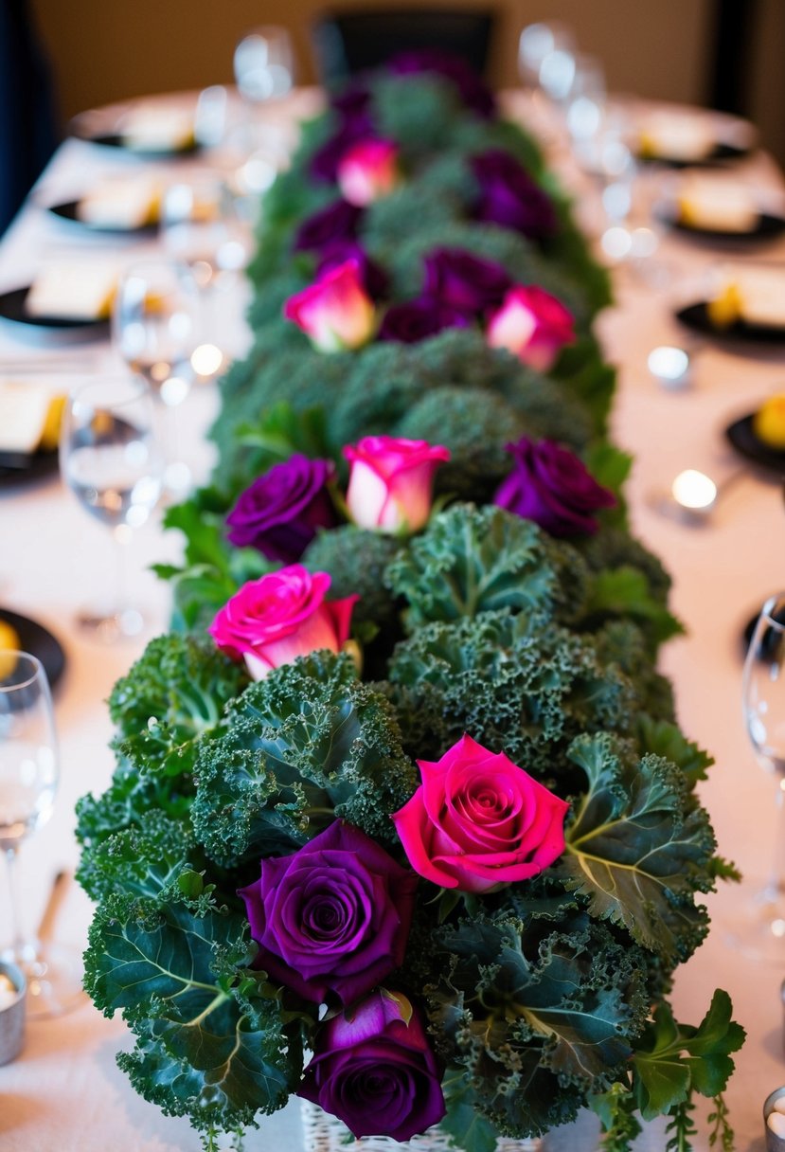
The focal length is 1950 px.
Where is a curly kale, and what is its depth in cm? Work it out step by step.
Pixel: (507, 690)
Edge pixels: (389, 674), (633, 709)
Apparent size = √((633 - 389)² + (709 - 674)²) = 246 px
Actual size ≈ 15.3 cm
Depth = focal length · actual size / apparent size = 1950 · 15.3 / 246 = 121.3 cm
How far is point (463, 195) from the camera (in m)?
2.21
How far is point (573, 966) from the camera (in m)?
1.08
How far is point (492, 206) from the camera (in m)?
2.17
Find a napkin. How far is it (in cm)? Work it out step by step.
Pixel: (73, 291)
Edge pixels: (26, 300), (116, 283)
Apparent size = √((116 - 26)² + (300 - 283)²) = 92 px
Actual size ≈ 10.5 cm
Depth = focal length · actual size / apparent size = 1950 · 10.5 / 92 = 222.6 cm
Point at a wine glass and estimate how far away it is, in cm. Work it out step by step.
Pixel: (113, 479)
Edge pixels: (111, 378), (117, 639)
Apparent size = √((117 - 111)² + (639 - 378)²) = 261 px
Actual size ≈ 20.6 cm
Depth = focal length · actual size / apparent size = 1950 · 20.6 / 261 = 153.9 cm
